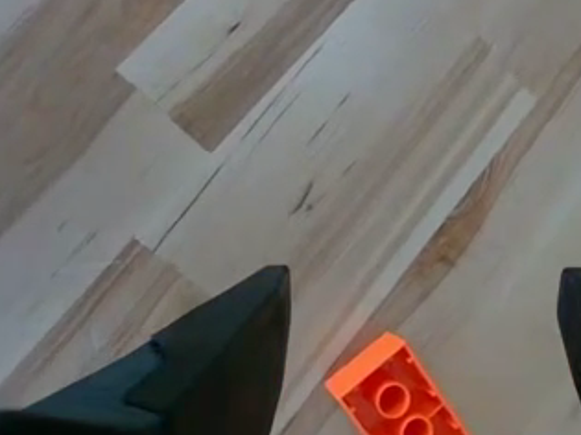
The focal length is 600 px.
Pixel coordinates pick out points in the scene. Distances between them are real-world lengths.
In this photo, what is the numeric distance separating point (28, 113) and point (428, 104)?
0.15 metres

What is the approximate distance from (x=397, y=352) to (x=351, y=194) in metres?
0.06

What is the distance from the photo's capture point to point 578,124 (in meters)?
0.26

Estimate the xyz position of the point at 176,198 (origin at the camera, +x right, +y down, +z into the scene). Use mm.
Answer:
(-40, -7, 225)

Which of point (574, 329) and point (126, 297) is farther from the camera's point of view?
point (126, 297)

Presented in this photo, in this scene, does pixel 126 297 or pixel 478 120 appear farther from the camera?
pixel 478 120

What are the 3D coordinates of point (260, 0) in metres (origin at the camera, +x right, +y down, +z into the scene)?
(-0.011, -0.083, 0.229)

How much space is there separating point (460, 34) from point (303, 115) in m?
0.08

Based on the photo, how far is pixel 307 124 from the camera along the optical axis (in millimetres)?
233

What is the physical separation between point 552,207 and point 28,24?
0.713ft

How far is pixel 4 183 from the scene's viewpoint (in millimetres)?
214

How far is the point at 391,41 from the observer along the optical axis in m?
0.24

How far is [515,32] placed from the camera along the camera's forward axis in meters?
0.25

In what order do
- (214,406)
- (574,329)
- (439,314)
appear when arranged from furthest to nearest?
(439,314), (574,329), (214,406)

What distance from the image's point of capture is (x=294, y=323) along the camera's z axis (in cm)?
23.3

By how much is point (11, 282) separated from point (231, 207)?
7.6cm

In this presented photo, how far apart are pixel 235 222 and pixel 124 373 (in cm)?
15.9

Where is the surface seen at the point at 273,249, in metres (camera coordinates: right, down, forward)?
(-0.005, 0.012, 0.231)

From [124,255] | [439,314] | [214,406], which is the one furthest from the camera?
[439,314]

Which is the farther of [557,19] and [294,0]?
[557,19]

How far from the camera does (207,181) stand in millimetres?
226

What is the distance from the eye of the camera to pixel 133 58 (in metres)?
0.22

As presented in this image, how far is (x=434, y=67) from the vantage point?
243mm
